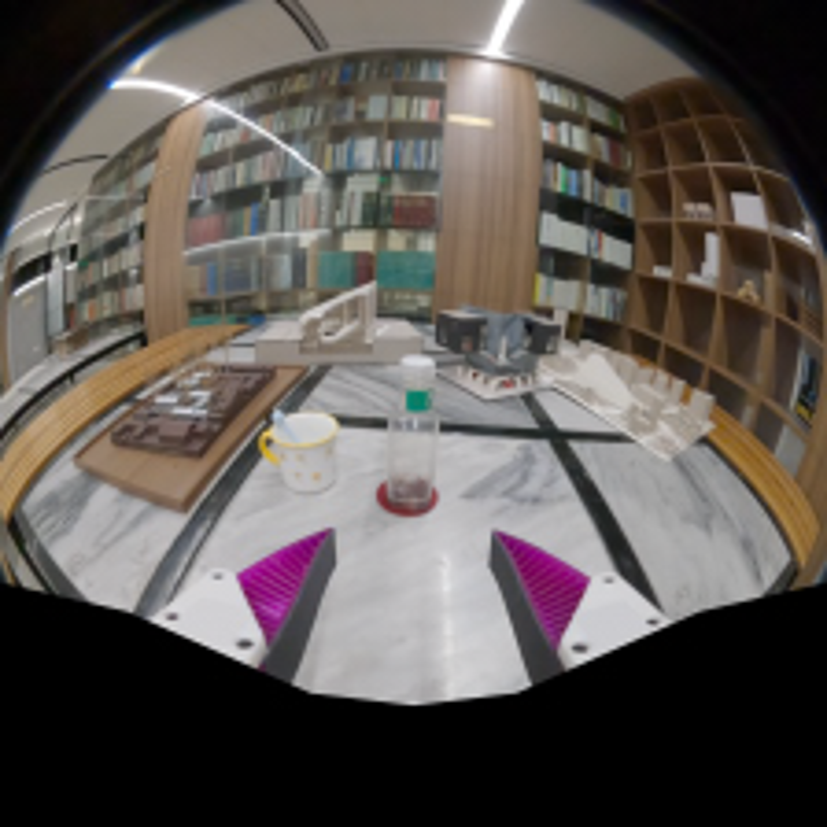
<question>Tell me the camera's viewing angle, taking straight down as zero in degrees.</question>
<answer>~64°</answer>
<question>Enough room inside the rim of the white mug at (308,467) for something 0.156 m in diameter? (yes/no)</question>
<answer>no</answer>
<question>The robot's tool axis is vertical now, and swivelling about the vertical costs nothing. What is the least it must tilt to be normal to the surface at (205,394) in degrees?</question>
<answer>~4°</answer>
